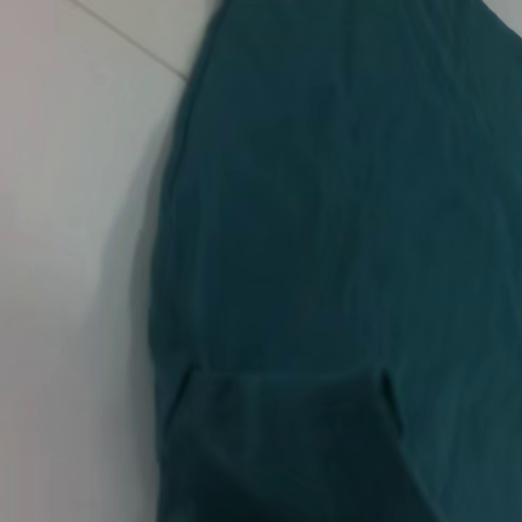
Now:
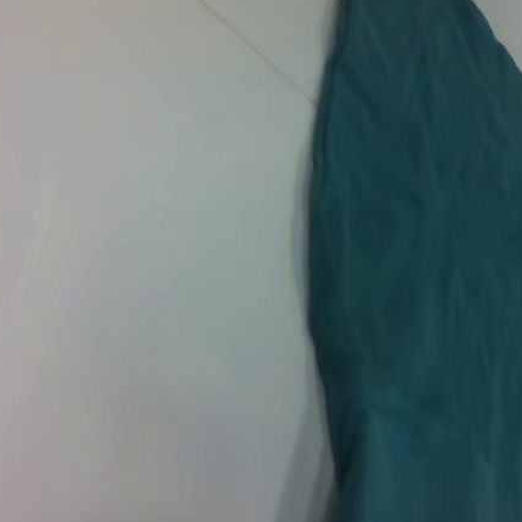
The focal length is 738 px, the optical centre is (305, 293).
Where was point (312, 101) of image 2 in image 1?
[182, 69]
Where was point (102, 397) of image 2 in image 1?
out of view
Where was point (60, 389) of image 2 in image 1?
out of view
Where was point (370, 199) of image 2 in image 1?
[247, 182]
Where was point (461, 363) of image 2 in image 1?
[351, 362]
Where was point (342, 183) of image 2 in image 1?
[208, 168]
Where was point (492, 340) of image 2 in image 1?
[399, 329]
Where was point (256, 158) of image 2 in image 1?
[88, 149]
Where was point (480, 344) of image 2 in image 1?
[381, 335]
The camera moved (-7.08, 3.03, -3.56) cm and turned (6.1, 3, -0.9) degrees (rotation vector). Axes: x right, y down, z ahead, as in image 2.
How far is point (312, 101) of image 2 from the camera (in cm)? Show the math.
Match in image 1: (182, 69)
Lens distortion: small
With the camera's turn undone = (182, 69) rotated by (-6.1, -3, 0.9) degrees = (149, 149)
Disparity in x = 149 - 312 = -163 px
Pixels from centre = 149 - 305 = -156 px
Depth = (focal length · move right - pixels from centre · move ahead) / disparity = (738 · (-7.08) - (-156) · (-3.56)) / (-163) = (-5225.04 - 555.36) / (-163) = -5780.4 / (-163) = 35.5 cm
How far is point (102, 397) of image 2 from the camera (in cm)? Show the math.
Match in image 1: out of view, so can't triangulate
Estimated depth ≈ 20.0 cm
